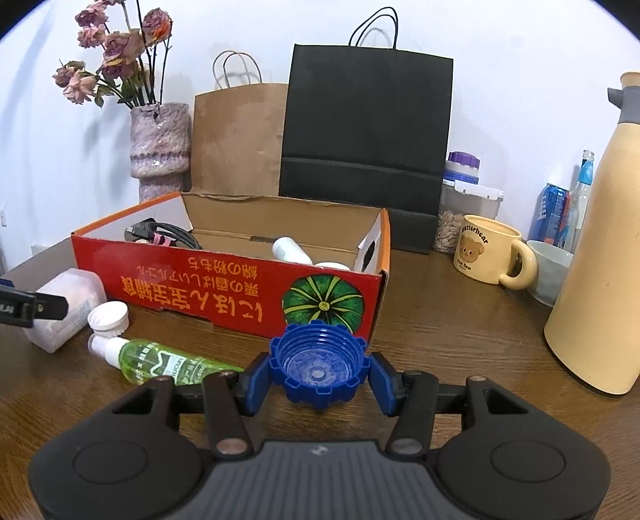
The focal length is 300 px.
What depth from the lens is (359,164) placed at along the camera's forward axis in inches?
16.98

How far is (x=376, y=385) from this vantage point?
12.1 cm

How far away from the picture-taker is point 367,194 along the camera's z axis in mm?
450

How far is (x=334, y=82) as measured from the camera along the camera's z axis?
38.0 centimetres

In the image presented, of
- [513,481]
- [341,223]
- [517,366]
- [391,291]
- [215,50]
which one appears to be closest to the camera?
[513,481]

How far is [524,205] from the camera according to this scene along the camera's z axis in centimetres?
50.3

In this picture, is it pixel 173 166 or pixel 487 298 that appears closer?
pixel 487 298

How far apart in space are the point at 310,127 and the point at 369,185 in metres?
0.132

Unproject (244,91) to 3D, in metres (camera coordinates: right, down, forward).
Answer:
(-0.143, -0.368, 0.452)

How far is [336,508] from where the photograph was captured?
0.039m

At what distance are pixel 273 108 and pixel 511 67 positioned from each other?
0.490 m

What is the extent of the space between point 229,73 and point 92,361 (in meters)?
0.593

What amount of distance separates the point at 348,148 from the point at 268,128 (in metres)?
0.162

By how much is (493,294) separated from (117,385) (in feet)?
1.402

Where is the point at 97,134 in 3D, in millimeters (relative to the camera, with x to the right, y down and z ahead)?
(-637, -440, 580)

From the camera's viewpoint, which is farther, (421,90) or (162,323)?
(421,90)

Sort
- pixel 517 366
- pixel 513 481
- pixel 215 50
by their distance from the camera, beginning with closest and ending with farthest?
pixel 513 481 → pixel 517 366 → pixel 215 50

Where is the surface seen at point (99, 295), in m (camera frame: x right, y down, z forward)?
(-0.215, 0.006, 0.229)

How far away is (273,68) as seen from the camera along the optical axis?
1.540ft

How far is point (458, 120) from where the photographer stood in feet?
1.508

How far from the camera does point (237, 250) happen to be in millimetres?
417

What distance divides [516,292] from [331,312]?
31.2cm

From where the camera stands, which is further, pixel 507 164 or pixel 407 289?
pixel 507 164
